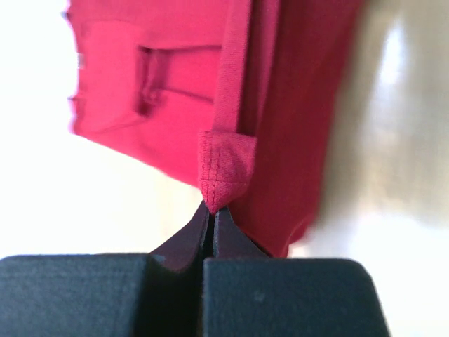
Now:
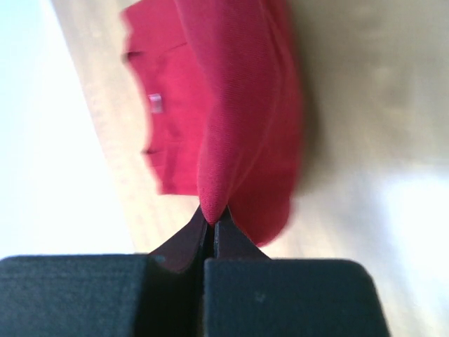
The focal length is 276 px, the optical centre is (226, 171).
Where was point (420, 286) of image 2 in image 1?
hidden
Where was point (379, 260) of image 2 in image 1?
[330, 242]
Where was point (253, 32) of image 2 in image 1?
moved
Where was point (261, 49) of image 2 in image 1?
moved
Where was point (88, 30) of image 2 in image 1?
out of view
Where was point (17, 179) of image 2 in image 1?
out of view
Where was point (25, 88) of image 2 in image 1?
out of view
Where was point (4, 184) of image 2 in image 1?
out of view
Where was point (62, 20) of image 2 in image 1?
out of view
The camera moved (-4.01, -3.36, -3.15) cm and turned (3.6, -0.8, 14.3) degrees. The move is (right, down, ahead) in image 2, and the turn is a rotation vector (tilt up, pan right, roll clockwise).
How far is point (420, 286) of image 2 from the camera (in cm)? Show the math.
In image 1: hidden, so can't triangulate
Depth ~ 23.5 cm
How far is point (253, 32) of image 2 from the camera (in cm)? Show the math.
In image 1: it moved, so can't triangulate
Depth ~ 11.0 cm
